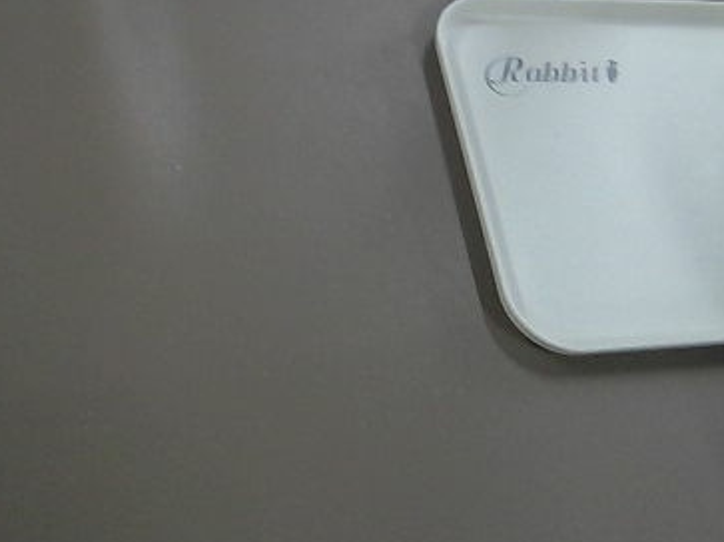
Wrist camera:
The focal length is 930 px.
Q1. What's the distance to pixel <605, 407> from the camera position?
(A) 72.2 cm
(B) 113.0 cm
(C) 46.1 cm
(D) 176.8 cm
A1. (C) 46.1 cm

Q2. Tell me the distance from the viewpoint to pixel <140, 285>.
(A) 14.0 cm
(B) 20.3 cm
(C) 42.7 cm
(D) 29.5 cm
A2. (C) 42.7 cm

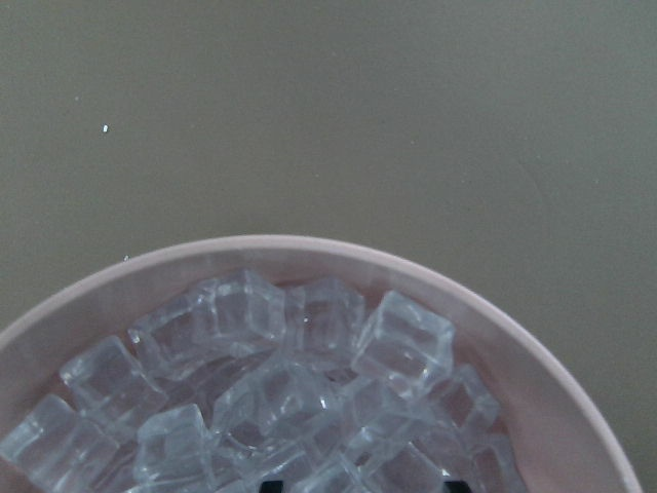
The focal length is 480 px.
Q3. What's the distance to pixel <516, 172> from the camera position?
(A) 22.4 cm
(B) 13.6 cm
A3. (A) 22.4 cm

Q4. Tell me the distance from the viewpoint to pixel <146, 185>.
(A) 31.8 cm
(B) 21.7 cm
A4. (B) 21.7 cm

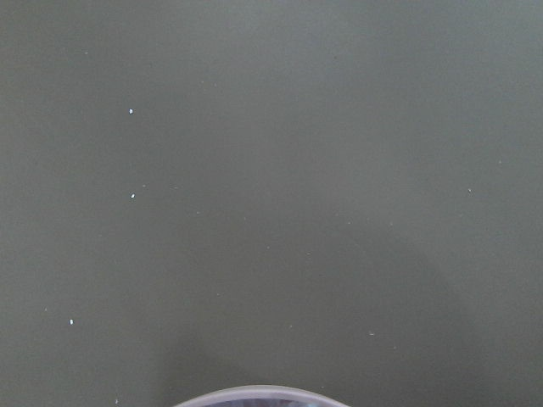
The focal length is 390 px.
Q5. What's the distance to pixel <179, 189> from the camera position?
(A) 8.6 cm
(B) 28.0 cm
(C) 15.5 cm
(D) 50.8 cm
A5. (B) 28.0 cm

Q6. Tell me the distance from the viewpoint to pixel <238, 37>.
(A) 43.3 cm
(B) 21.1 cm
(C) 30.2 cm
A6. (C) 30.2 cm

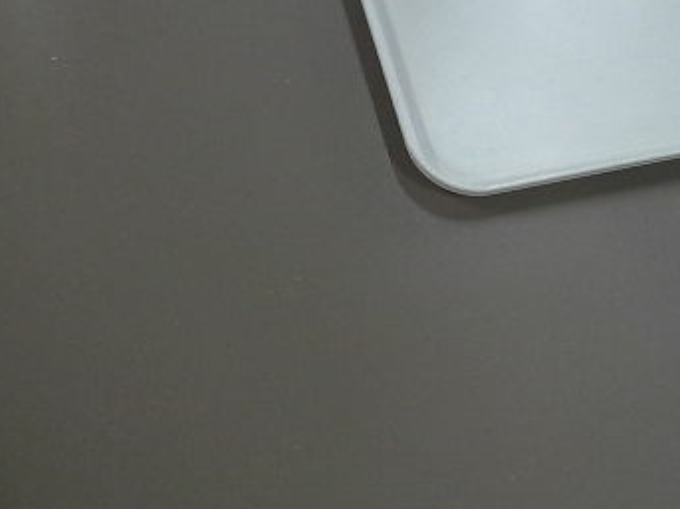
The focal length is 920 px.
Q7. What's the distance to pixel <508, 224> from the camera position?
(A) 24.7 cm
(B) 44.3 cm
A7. (B) 44.3 cm

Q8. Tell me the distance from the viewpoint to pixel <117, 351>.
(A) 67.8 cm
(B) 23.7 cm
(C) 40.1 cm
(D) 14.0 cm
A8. (C) 40.1 cm

